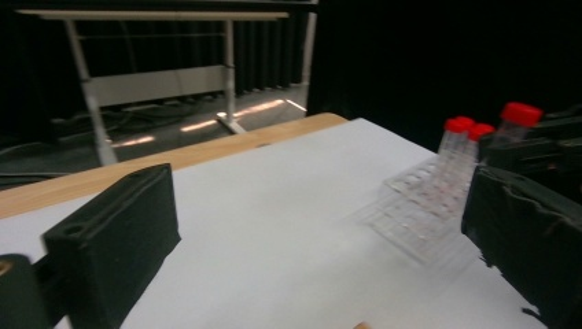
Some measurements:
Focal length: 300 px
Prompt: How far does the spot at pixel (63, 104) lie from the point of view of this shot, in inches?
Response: 70.8 in

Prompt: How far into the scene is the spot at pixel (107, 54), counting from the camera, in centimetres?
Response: 165.8 cm

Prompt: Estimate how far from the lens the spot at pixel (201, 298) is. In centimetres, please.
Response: 28.1 cm

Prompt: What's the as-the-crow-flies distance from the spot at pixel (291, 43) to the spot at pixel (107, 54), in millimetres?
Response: 1416 mm

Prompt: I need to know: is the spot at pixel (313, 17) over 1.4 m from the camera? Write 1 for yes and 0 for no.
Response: 1

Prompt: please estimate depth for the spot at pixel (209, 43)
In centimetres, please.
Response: 205.5 cm

